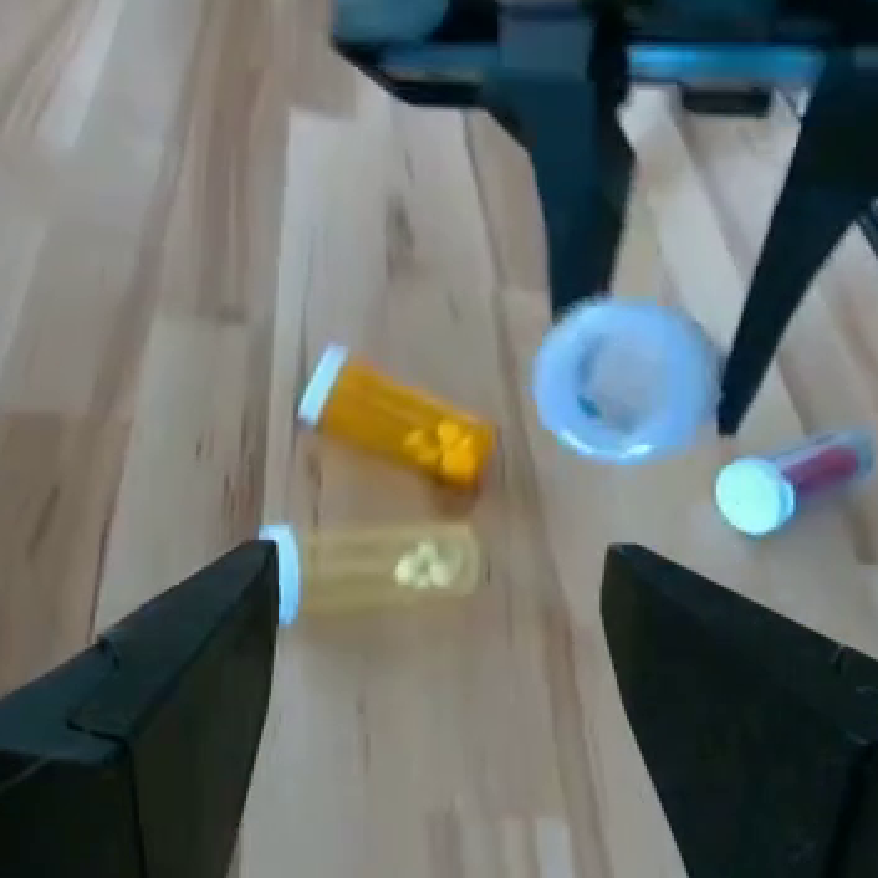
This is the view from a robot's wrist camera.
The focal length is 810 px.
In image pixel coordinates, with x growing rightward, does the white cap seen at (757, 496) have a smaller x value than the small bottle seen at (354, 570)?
no
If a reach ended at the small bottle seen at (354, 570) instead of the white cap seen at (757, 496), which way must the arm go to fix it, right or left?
right
